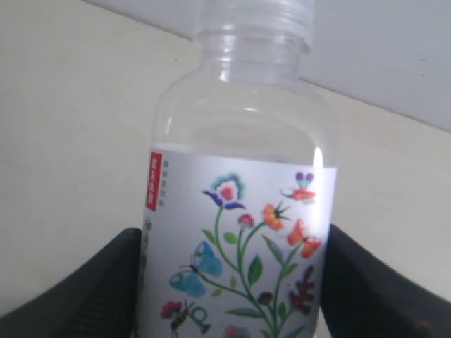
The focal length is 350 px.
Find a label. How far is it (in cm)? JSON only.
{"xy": [235, 230], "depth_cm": 8.7}
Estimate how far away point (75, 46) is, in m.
0.40
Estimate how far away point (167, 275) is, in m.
0.09
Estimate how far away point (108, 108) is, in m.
0.39
